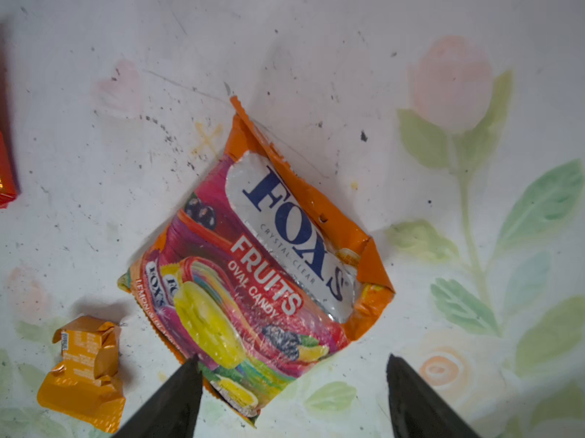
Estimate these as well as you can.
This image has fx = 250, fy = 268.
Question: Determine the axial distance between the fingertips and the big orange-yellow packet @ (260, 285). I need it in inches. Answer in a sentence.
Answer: The approach depth from the fingertips to the big orange-yellow packet @ (260, 285) is about 1.6in.

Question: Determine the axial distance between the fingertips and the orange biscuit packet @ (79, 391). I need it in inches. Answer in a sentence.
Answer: The approach depth from the fingertips to the orange biscuit packet @ (79, 391) is about 2.3in.

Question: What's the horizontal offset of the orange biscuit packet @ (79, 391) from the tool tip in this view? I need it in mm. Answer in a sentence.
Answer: The arm's lateral step to align the jaws with the orange biscuit packet @ (79, 391) is 164mm left.

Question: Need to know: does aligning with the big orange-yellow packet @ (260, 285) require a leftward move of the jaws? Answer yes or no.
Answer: Yes.

